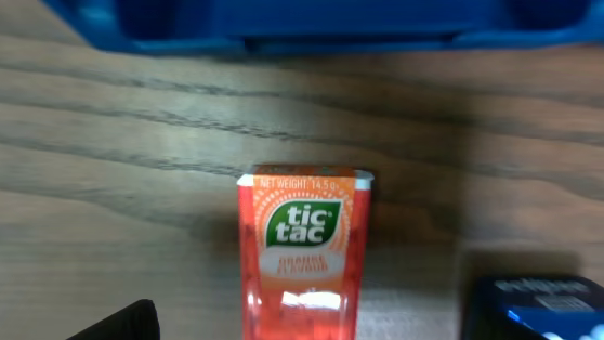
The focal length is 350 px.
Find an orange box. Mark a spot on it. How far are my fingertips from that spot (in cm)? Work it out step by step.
Where the fingertips would meet: pixel (307, 325), depth ≈ 9.6 cm
Orange box: pixel (303, 201), depth ≈ 10.5 cm
Ahead = object depth - fingertip depth = 10.5 - 9.6 = 0.9 cm
Right of the fingertips ≈ -0.1 cm
Down from the fingertips ≈ -3.4 cm
Total distance = √(ahead² + right² + down²) = √(0.9² + (-0.1)² + (-3.4)²) = 3.5 cm
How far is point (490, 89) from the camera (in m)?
0.11
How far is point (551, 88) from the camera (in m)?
0.11
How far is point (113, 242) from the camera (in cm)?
12.4
